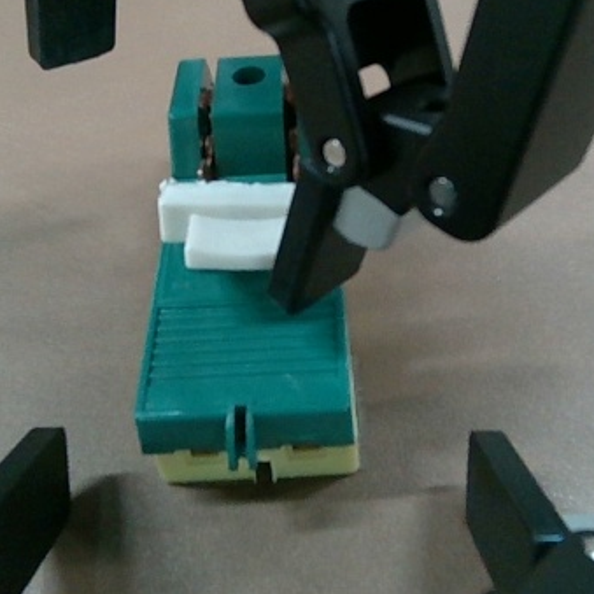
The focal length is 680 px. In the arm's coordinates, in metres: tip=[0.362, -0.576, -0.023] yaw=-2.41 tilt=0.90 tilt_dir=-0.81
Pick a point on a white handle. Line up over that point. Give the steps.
White handle: at (221, 225)
Where the gripper would land: (267, 469)
Gap right in the picture ≈ -0.005 m
Gap up in the picture ≈ 0.026 m
Picture right, in the arm's axes = (cos(yaw), sin(yaw)) = (cos(-2.41), sin(-2.41)) = (-0.744, -0.668)
Picture up, in the arm's axes = (-sin(yaw), cos(yaw)) = (0.668, -0.744)
Move = gap right × picture right + gap up × picture up = -0.005 × (-0.744, -0.668) + 0.026 × (0.668, -0.744) = (0.021, -0.016) m
Goal = tip + move = (0.362, -0.576) + (0.021, -0.016) = (0.383, -0.592) m
Length of the move = √(0.021² + (-0.016)²) = 0.026 m
Lined up to begin with (within 0.02 m)? 0.026 ≥ 0.02, so no
